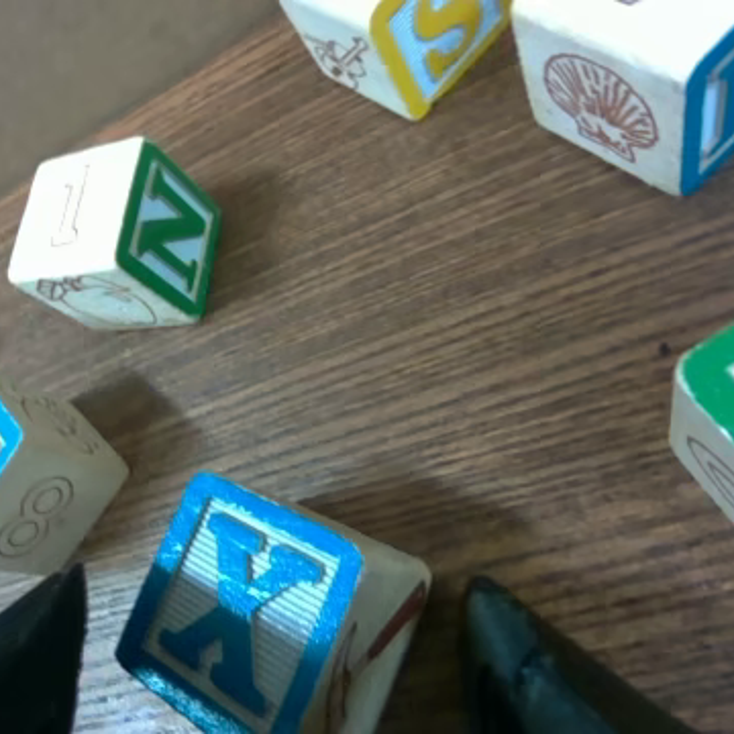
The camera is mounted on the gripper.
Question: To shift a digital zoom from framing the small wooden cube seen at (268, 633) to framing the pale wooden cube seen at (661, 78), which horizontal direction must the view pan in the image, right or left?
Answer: right

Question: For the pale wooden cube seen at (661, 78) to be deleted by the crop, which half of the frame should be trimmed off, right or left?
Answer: right

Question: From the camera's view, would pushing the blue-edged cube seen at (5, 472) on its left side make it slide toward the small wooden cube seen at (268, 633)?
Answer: yes

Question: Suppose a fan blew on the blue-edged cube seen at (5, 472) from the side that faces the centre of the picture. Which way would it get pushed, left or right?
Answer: left

